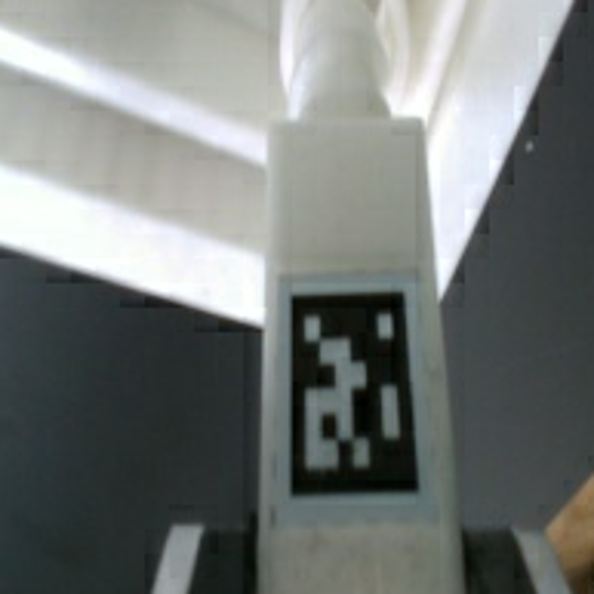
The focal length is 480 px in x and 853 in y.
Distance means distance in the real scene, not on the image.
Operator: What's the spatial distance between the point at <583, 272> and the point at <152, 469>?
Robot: Around 22.0 cm
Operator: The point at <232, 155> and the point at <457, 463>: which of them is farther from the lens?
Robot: The point at <457, 463>
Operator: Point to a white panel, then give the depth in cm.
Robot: <96, 149>, 15.4 cm
